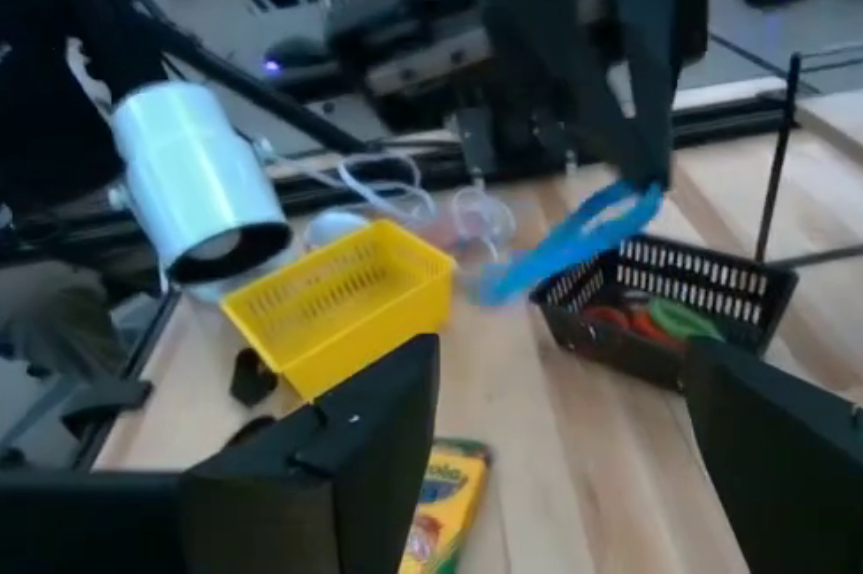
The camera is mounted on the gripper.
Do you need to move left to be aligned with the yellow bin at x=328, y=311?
yes
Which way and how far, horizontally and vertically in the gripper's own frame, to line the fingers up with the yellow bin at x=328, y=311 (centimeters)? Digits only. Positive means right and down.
-17.0, 16.4
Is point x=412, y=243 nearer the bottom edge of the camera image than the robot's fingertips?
no
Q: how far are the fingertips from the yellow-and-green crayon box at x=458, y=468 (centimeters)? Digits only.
26.8
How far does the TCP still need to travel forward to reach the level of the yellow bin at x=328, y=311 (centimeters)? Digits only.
36.0
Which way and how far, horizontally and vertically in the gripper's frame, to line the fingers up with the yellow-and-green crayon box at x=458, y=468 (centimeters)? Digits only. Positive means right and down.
-4.1, 18.7
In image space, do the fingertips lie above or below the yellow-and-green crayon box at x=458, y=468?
above
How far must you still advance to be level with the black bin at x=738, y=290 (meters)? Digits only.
0.295
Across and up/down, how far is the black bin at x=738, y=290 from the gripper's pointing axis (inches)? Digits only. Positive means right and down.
6.3, 4.5
